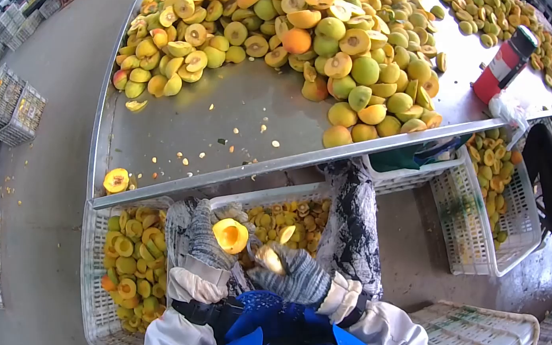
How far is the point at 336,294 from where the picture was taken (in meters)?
0.29

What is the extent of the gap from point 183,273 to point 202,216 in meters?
0.09

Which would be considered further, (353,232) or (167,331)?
(353,232)

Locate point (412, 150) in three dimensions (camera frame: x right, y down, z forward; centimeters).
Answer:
(34.7, -5.5, 55.3)

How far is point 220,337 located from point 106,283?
1.838 ft

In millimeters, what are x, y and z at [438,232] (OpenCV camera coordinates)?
(638, 230, 782)

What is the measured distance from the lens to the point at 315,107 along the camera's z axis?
0.51m

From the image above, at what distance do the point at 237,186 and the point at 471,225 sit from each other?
82.6cm

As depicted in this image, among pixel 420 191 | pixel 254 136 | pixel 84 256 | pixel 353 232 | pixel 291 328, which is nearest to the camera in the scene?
pixel 291 328

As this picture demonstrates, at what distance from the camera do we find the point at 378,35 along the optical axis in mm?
437

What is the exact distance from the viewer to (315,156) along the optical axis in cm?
41.9

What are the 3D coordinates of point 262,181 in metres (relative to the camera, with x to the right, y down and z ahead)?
(-0.048, 0.031, 0.870)

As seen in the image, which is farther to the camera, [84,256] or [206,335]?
[84,256]

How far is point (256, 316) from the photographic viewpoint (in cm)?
36.3

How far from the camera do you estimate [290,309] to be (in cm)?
38.5

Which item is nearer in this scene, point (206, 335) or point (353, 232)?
point (206, 335)

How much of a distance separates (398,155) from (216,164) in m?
0.45

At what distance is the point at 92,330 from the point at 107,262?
253 millimetres

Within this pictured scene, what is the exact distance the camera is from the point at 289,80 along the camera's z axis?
551 mm

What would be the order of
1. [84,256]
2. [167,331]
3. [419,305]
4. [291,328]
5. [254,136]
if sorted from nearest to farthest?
[167,331] < [291,328] < [254,136] < [84,256] < [419,305]

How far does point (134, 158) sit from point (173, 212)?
16.3 cm

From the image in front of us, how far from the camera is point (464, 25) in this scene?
1.984ft

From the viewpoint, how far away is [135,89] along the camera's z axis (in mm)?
549
